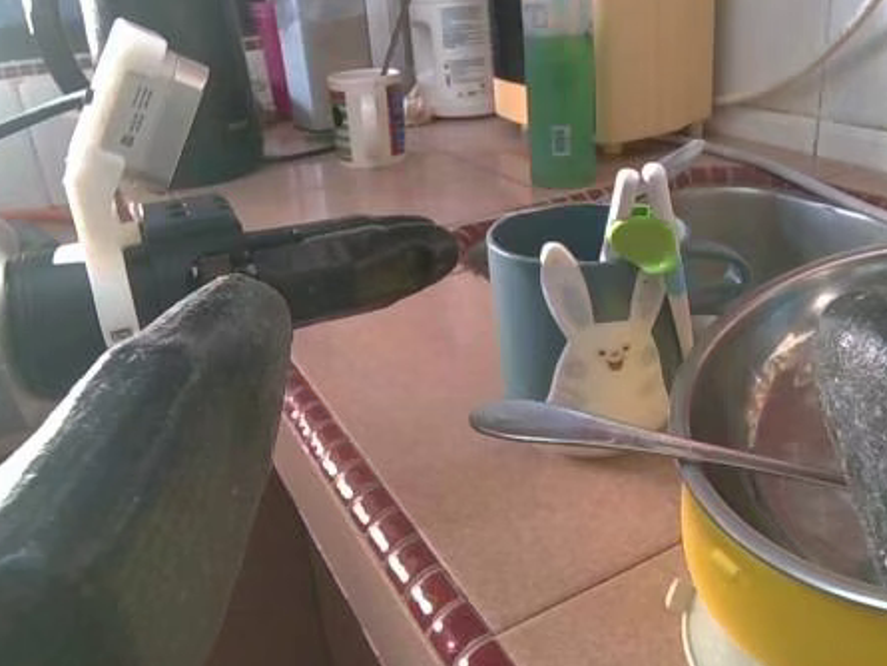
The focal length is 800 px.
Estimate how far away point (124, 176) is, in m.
0.236
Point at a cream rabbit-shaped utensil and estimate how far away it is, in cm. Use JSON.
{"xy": [608, 373], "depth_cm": 31.8}
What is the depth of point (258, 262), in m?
0.261
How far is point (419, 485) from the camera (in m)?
0.340
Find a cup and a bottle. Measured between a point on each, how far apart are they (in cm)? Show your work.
Cup: at (365, 94), depth ≈ 80.7 cm
Bottle: at (561, 98), depth ≈ 69.9 cm
Gap across the image ≈ 19.2 cm
Depth gap = 80.7 - 69.9 = 10.8 cm
Straight-line distance = √(gap across the image² + depth gap²) = √(19.2² + 10.8²) = 22.0 cm
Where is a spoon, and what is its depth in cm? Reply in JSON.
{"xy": [521, 421], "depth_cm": 23.9}
